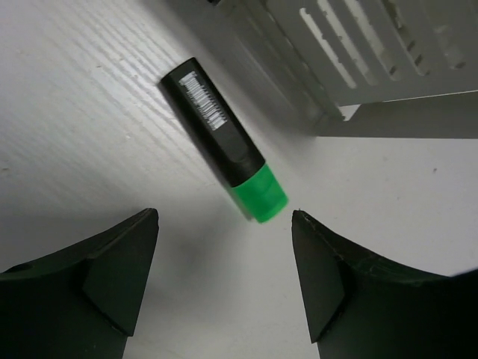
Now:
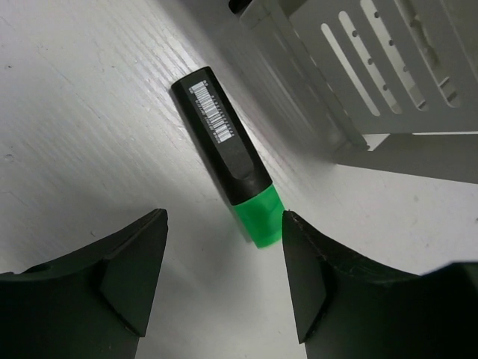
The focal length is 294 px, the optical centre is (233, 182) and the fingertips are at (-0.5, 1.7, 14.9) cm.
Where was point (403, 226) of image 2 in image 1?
[377, 185]
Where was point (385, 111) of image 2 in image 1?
[362, 84]
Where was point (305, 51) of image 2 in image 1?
[282, 35]
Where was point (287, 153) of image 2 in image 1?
[272, 131]
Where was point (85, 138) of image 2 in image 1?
[81, 142]
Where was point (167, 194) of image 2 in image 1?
[169, 187]
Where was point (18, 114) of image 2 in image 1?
[8, 125]
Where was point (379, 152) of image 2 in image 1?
[353, 121]
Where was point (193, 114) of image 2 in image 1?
[186, 105]
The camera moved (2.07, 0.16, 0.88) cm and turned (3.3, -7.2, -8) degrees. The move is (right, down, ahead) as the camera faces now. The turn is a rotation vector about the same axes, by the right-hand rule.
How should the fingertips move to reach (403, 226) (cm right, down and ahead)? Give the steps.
Match in image 1: (377, 185)
Lens distortion: small
Corrected for the turn = (377, 185) rotated by (-3.3, 7.2, 8) degrees = (424, 227)
Disparity in x = 424 − 403 = 21 px
Pixels from centre = 424 − 233 = 191 px
Depth = (focal length × move right − pixels from centre × move ahead) ÷ disparity = (294 × 2.07 − 191 × 0.88) ÷ 21 = (608.58 − 168.08) ÷ 21 = 440.5 ÷ 21 = 21.0 cm
Right of the camera ≈ 12.3 cm
Down from the camera ≈ 3.2 cm
Offset = (right, down, depth) − fingertips = (12.3, 3.2, 21.0) − (-0.5, 1.7, 14.9) = (12.8, 1.5, 6.1) cm
Between the fingers? no
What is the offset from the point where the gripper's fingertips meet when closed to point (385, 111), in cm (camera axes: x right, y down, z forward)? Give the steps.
Match in image 1: (362, 84)
Lens distortion: small
Corrected for the turn = (362, 84) rotated by (-3.3, 7.2, 8) degrees = (418, 119)
Disparity in x = 418 − 385 = 33 px
Pixels from centre = 418 − 233 = 185 px
Depth = (focal length × move right − pixels from centre × move ahead) ÷ disparity = (294 × 2.07 − 185 × 0.88) ÷ 33 = (608.58 − 162.8) ÷ 33 = 445.78 ÷ 33 = 13.5 cm
Right of the camera = (x − centre x) × depth ÷ focal length = (385 − 233) × 13.5 ÷ 294 = 7.0 cm
Down from the camera = (y − centre y) × depth ÷ focal length = (111 − 182) × 13.5 ÷ 294 = -3.3 cm
Offset = (right, down, depth) − fingertips = (7.0, -3.3, 13.5) − (-0.5, 1.7, 14.9) = (7.5, -5.0, -1.4) cm
Between the fingers? no
